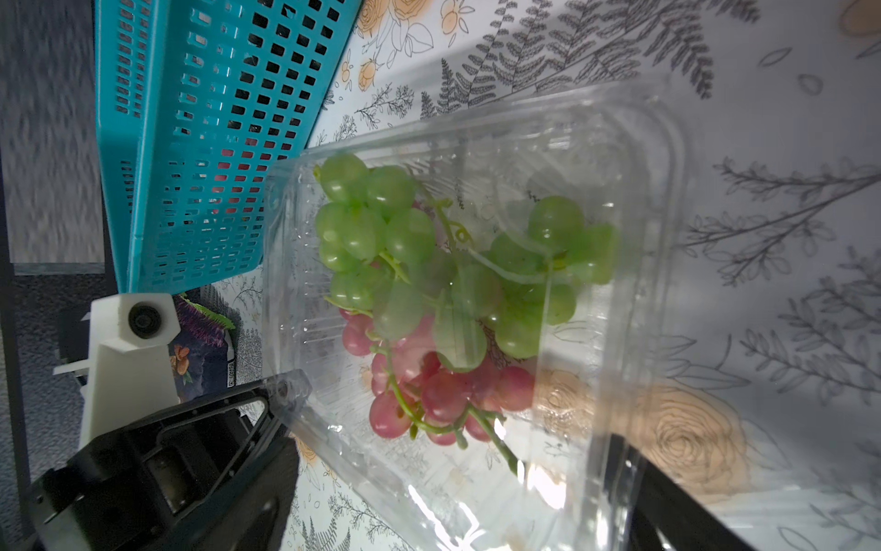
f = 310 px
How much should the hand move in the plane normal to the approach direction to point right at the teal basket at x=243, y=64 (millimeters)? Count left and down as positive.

123, -112

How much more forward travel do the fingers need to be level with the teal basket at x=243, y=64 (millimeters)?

156

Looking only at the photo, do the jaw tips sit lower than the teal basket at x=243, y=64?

yes

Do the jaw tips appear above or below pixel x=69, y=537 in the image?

above

